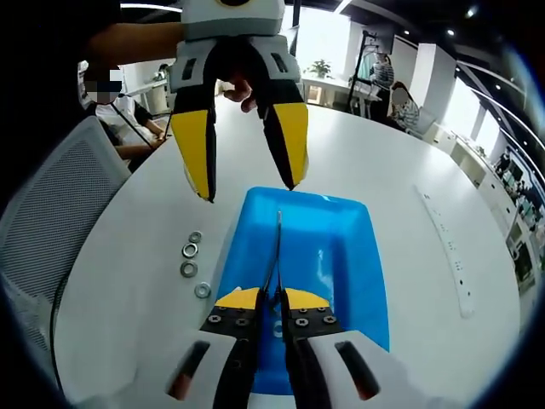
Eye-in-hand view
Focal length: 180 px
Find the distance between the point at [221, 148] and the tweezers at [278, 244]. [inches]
9.2in.
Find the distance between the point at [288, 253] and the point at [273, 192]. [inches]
2.6in.
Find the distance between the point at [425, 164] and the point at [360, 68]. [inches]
58.4in.
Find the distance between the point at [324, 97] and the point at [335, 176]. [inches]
119.0in.
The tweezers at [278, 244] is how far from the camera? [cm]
18.9cm.
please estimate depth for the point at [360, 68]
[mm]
1187mm.
